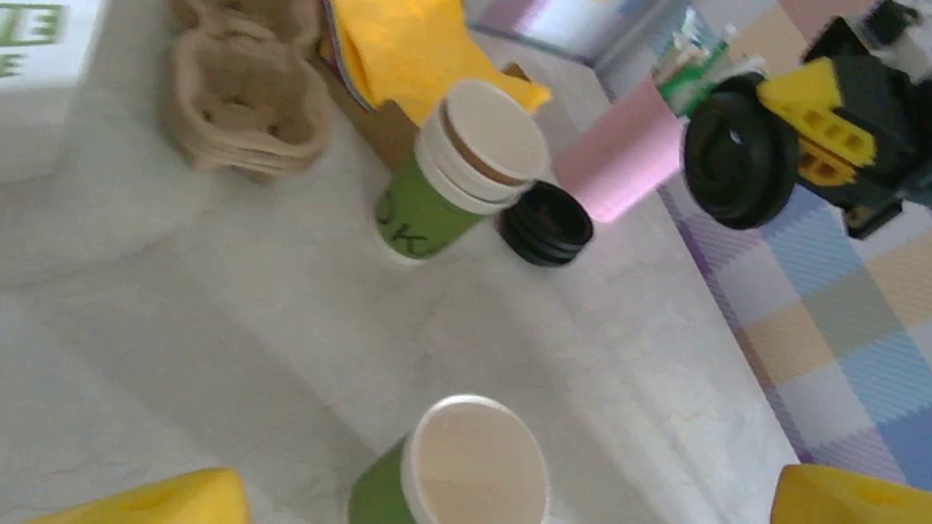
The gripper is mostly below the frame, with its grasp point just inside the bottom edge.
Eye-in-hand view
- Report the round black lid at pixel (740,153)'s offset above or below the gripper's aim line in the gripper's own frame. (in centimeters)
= down 2.4
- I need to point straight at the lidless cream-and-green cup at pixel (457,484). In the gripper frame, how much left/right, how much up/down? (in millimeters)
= left 29, down 222
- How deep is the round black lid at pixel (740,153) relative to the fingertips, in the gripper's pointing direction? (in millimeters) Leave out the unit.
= 266
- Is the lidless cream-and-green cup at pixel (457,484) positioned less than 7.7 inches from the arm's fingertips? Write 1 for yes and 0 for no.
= 0
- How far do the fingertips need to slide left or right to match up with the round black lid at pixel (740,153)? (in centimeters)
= right 12.9
